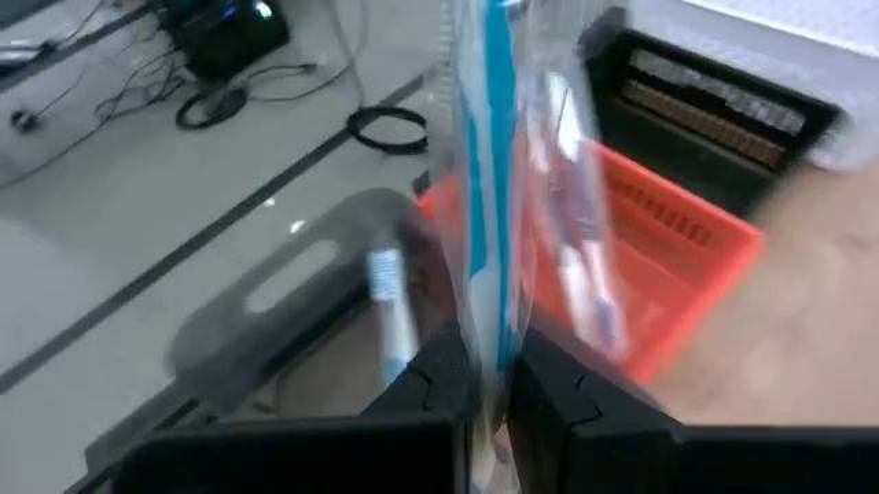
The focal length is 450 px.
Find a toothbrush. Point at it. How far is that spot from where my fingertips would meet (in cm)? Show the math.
Where the fingertips would meet: at (484, 329), depth ≈ 11.0 cm
Toothbrush: at (386, 268), depth ≈ 23.6 cm
Ahead = object depth - fingertip depth = 23.6 - 11.0 = 12.6 cm
Right of the fingertips ≈ -4.0 cm
Down from the fingertips ≈ -1.0 cm
Total distance = sqrt(ahead^2 + right^2 + down^2) = sqrt(12.6^2 + (-4.0)^2 + (-1.0)^2) = 13.3 cm
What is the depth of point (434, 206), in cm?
25.8
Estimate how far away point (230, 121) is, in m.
1.869
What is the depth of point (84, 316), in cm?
143.2
